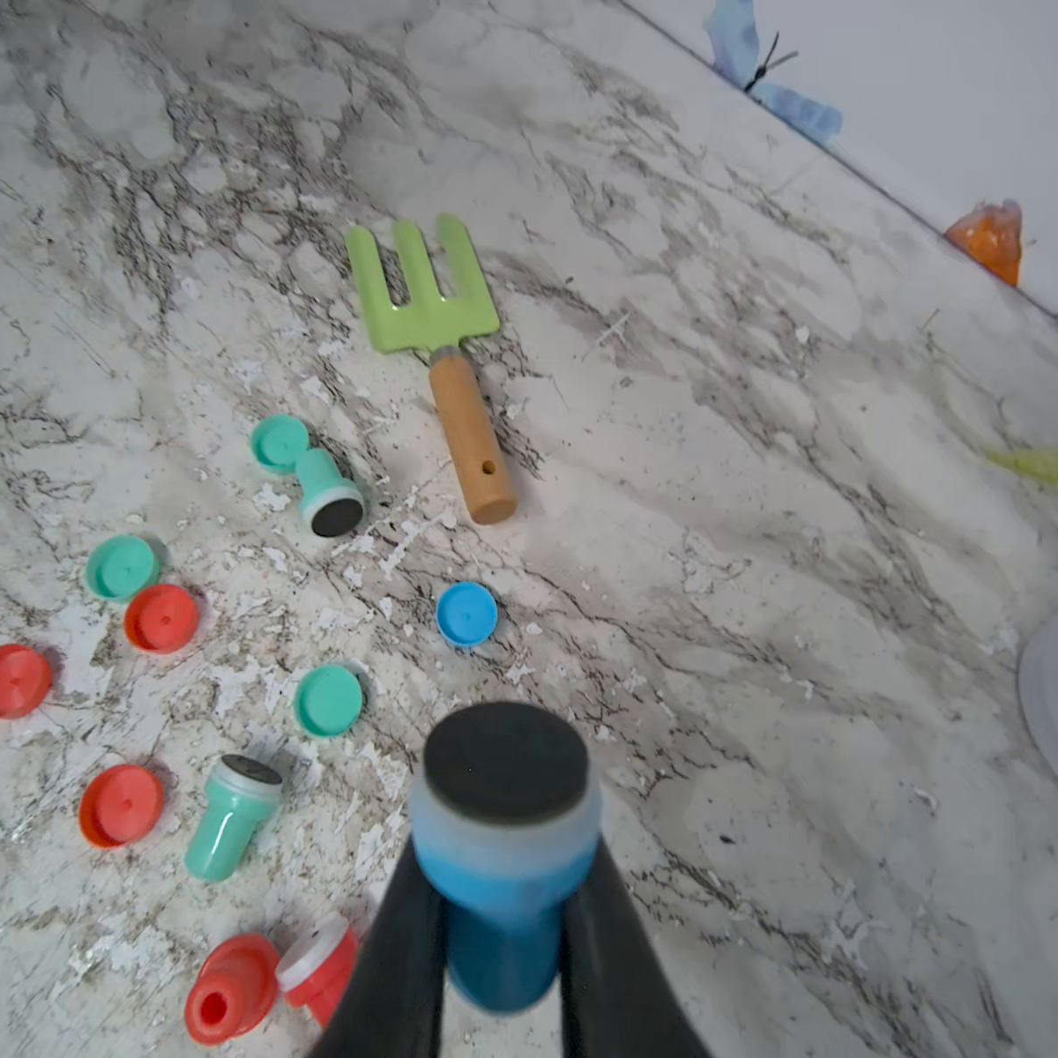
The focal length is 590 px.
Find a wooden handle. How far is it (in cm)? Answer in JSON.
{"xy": [480, 468], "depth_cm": 26.1}
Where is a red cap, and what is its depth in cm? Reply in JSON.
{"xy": [11, 677], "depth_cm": 23.3}
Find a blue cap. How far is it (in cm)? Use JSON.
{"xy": [469, 604], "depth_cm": 26.2}
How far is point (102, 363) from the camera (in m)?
0.293
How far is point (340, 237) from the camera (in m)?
0.338
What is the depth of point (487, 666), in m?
0.255
